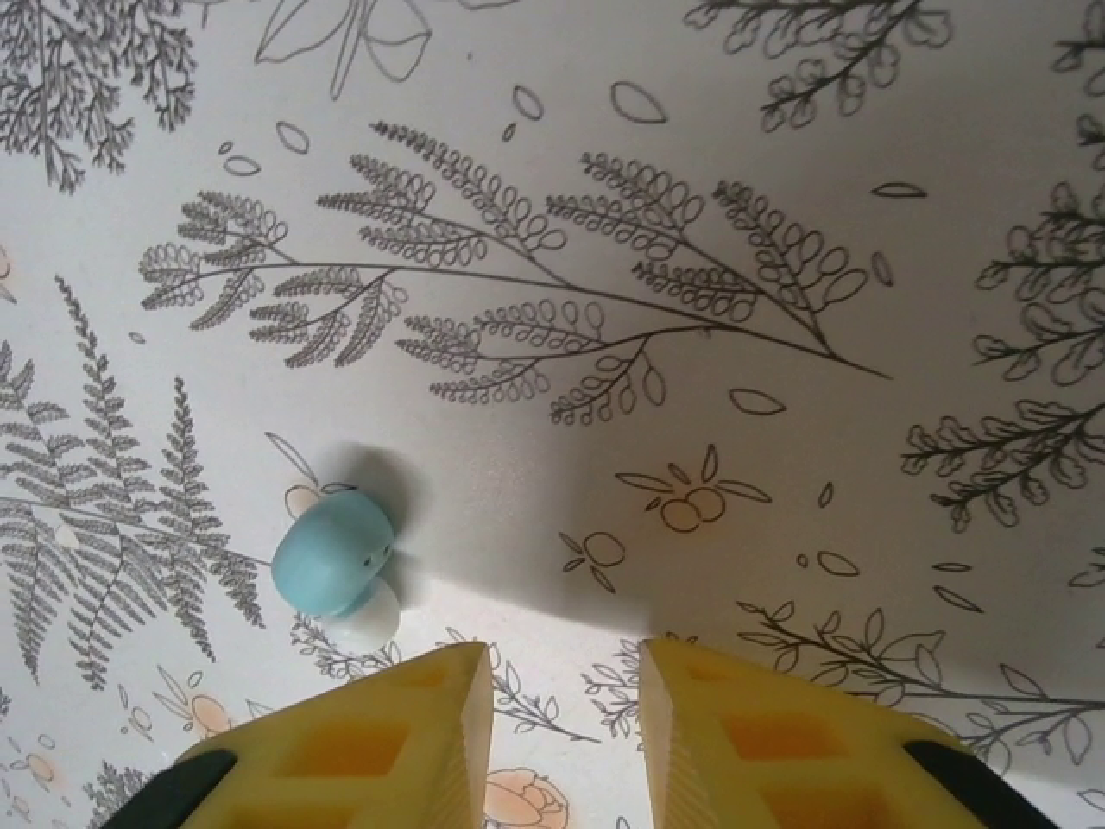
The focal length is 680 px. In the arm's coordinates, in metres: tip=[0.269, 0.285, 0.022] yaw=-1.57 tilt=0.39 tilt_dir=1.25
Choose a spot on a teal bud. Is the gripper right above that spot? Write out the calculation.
Teal bud: at (332, 553)
Spot straight below the gripper: (588, 630)
Gap right in the image ≈ -0.037 m
Gap up in the image ≈ 0.012 m
Image right, in the arm's axes = (cos(yaw), sin(yaw)) = (cos(-1.57), sin(-1.57)) = (0.001, -1.000)
Image up, in the arm's axes = (-sin(yaw), cos(yaw)) = (1.000, 0.001)
Move = gap right × image right + gap up × image up = -0.037 × (0.001, -1.000) + 0.012 × (1.000, 0.001) = (0.012, 0.037) m
Target = tip + move = (0.269, 0.285) + (0.012, 0.037) = (0.281, 0.322) m
Length of the move = √(0.012² + 0.037²) = 0.039 m
Lined up (within 0.02 m)? 0.039 ≥ 0.02, so no
